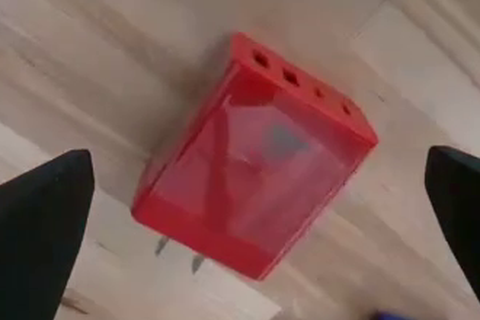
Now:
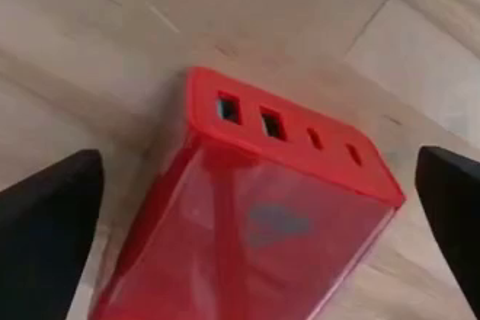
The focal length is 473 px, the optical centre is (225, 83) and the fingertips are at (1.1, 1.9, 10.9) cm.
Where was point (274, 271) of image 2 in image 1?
[277, 180]
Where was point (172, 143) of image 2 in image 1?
[212, 83]
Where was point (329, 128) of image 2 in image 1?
[330, 91]
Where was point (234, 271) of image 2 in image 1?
[243, 177]
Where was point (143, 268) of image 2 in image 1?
[174, 172]
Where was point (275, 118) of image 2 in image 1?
[292, 76]
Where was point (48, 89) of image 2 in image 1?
[127, 36]
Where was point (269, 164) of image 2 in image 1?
[282, 92]
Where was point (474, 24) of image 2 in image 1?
[449, 31]
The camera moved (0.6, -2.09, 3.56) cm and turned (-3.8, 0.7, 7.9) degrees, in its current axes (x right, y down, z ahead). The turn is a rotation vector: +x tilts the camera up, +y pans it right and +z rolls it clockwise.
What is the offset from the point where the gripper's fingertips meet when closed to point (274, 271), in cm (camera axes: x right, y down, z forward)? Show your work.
Match in image 1: (277, 180)
Lens distortion: small
Corrected for the turn = (277, 180) rotated by (3.8, -0.7, -7.9) degrees = (281, 140)
Parallax in y = 140 − 271 = -131 px
Pixels from centre = 140 − 83 = 57 px
Depth = (focal length × move down − pixels from centre × move ahead) ÷ parallax = (473 × (-2.09) − 57 × 3.56) ÷ (-131) = (-988.57 − 202.92) ÷ (-131) = -1191.49 ÷ (-131) = 9.1 cm
Right of the camera = (x − centre x) × depth ÷ focal length = (274 − 225) × 9.1 ÷ 473 = 0.9 cm
Down from the camera = (y − centre y) × depth ÷ focal length = (271 − 83) × 9.1 ÷ 473 = 3.6 cm
From the fingertips = (right, down, depth) − fingertips = (0.9, 3.6, 9.1) − (1.1, 1.9, 10.9) = (-0.2, 1.7, -1.8) cm
Would the fingertips close on that exact spot? maybe
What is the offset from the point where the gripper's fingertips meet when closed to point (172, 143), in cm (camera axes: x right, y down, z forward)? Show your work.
Match in image 1: (212, 83)
Lens distortion: small
Corrected for the turn = (212, 83) rotated by (3.8, -0.7, -7.9) degrees = (204, 54)
Parallax in y = 54 − 143 = -89 px
Pixels from centre = 54 − 83 = -29 px
Depth = (focal length × move down − pixels from centre × move ahead) ÷ parallax = (473 × (-2.09) − (-29) × 3.56) ÷ (-89) = (-988.57 − (-103.24)) ÷ (-89) = -885.33 ÷ (-89) = 9.9 cm
Right of the camera = (x − centre x) × depth ÷ focal length = (172 − 225) × 9.9 ÷ 473 = -1.1 cm
Down from the camera = (y − centre y) × depth ÷ focal length = (143 − 83) × 9.9 ÷ 473 = 1.3 cm
From the fingertips = (right, down, depth) − fingertips = (-1.1, 1.3, 9.9) − (1.1, 1.9, 10.9) = (-2.2, -0.6, -1.0) cm
Would the fingertips close on that exact spot? maybe
